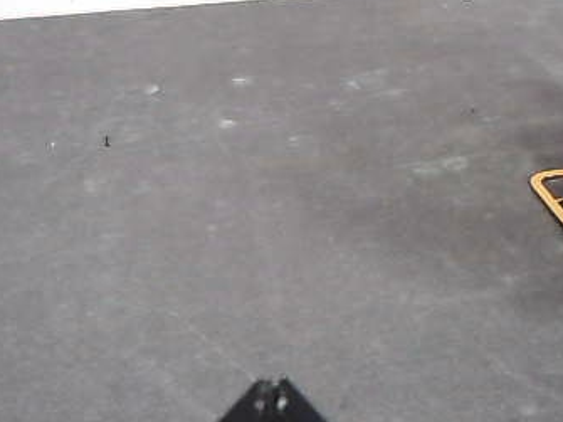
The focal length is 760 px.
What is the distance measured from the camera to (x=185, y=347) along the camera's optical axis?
0.31m

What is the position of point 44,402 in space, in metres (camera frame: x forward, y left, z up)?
(0.288, 0.091, -0.073)

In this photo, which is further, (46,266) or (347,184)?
(347,184)

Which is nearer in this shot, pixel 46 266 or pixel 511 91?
pixel 46 266

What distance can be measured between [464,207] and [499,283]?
0.213 ft

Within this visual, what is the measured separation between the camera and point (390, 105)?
19.98 inches

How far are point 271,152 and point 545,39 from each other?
266 mm

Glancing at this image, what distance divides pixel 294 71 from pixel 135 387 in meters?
0.33

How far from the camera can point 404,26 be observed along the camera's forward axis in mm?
635

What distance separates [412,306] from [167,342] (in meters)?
0.11

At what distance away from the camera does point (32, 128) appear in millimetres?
497

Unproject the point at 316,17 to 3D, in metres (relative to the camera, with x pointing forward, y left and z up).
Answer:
(0.662, -0.030, 0.165)

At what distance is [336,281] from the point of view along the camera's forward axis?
346 millimetres

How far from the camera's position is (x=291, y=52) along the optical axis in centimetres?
59.4

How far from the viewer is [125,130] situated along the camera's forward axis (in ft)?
1.61

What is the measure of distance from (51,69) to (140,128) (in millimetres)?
136

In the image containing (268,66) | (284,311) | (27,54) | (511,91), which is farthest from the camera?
(27,54)

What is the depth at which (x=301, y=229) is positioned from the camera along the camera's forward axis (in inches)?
15.13

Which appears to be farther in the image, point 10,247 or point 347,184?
point 347,184

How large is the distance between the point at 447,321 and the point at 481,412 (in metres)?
0.05

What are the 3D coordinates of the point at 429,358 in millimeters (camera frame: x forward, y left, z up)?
(301, -59, -59)

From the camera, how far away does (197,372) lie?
0.30 metres

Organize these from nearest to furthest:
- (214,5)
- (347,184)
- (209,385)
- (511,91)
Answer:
(209,385) < (347,184) < (511,91) < (214,5)
